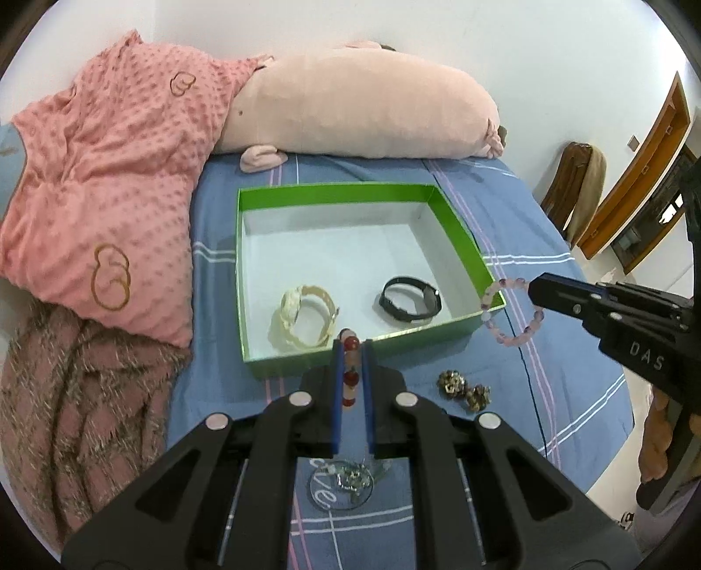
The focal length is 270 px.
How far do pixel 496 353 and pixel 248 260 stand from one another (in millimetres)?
346

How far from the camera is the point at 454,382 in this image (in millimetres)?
270

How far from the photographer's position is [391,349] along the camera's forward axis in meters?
0.266

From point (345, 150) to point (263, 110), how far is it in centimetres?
16.7

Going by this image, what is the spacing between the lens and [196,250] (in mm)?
303

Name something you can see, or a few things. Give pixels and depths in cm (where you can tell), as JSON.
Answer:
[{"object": "pink dotted blanket", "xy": [101, 183]}, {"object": "green box", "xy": [465, 240], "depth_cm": 32.5}, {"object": "cream watch", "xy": [301, 321]}, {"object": "pale pink-purple bead bracelet", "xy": [510, 309]}, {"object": "brown shawl", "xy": [75, 395]}, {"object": "wooden chair", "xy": [574, 193], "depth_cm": 93.1}]

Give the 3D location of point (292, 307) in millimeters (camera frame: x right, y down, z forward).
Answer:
(-57, 27, 257)

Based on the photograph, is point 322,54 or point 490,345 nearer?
point 490,345

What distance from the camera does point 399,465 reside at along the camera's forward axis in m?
0.224

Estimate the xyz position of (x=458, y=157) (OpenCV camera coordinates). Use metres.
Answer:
(0.252, -0.284, 0.544)

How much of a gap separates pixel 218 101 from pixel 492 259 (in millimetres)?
539

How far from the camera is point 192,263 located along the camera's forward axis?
286mm

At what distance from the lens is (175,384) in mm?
223

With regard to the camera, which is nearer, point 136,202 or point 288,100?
point 136,202

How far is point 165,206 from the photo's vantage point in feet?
0.871

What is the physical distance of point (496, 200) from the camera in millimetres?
520

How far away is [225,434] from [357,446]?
0.216 meters
